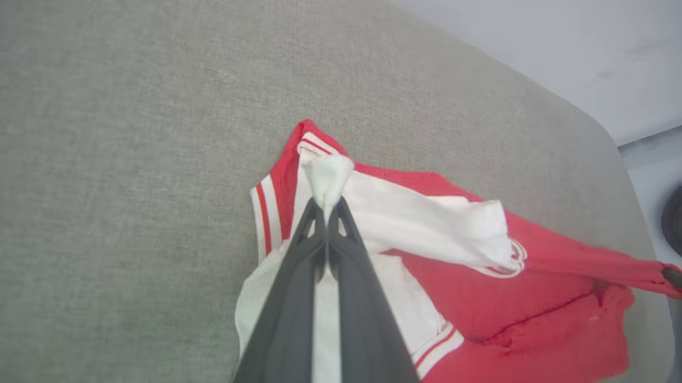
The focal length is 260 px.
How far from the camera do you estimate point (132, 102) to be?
16.0 cm

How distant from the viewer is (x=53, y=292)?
118mm

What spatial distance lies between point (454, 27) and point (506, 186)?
0.42 metres

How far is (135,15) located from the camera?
18.1 centimetres

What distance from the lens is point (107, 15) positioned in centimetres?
17.3

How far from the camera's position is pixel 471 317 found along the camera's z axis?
0.21 meters

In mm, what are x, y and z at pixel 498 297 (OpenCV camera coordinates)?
(143, 105, 231)

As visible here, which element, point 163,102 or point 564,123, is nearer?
point 163,102

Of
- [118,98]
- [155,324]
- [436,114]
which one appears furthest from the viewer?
[436,114]

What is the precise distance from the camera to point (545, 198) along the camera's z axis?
0.30m

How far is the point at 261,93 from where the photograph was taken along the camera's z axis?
0.649ft

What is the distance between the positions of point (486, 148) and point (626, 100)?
81.0 centimetres

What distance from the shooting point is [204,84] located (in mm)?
182

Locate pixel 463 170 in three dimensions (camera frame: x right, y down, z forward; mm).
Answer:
(122, -11, 258)

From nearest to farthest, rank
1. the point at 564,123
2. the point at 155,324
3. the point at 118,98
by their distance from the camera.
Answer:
the point at 155,324
the point at 118,98
the point at 564,123

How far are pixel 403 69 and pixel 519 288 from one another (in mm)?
250

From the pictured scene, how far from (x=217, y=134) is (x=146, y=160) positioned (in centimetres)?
4.4

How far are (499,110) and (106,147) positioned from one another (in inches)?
15.39

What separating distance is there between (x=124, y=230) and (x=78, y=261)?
0.03 meters

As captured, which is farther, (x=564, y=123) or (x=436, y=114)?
(x=564, y=123)

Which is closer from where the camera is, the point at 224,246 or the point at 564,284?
the point at 224,246

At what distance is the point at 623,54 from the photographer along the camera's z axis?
0.57 metres

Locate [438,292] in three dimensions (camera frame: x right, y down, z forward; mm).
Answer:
(78, 87, 204)
